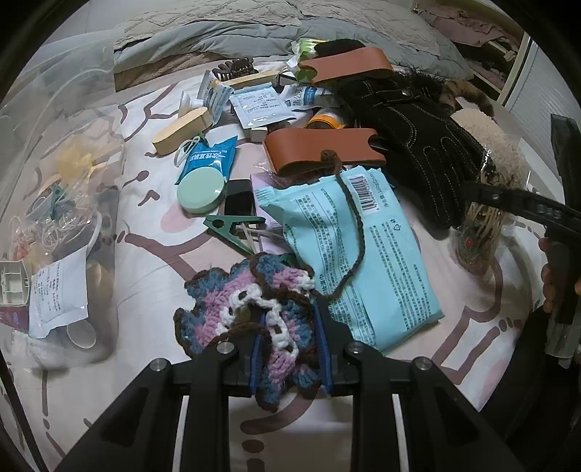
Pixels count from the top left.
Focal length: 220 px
spatial distance the green clip at (232, 225) to the green round lid at (200, 192) ... 5.1 centimetres.
spatial distance point (355, 258) to the light blue wipes pack at (367, 250) ... 1.0 centimetres.
spatial distance point (319, 394) to point (299, 64) ... 32.3 centimetres.
spatial distance point (176, 366) to point (131, 322) ... 11.2 centimetres.
spatial distance point (137, 237) to point (123, 385) ... 13.5 centimetres.
lens-to-light blue wipes pack at (367, 250) distance ... 13.8 centimetres.
